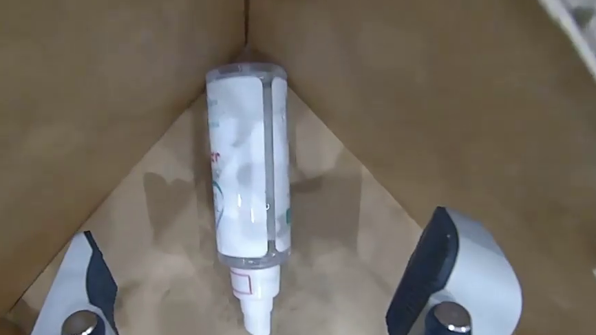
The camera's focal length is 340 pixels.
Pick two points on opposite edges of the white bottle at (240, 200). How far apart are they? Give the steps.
Physical size ≈ 3.7 cm
Edges: (214, 201), (289, 199)
Size in pixels = √((289 - 214)² + (201 - 199)²) = 75 px
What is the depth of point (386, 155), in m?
0.165
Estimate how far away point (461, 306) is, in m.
0.077
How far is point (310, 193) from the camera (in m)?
0.197
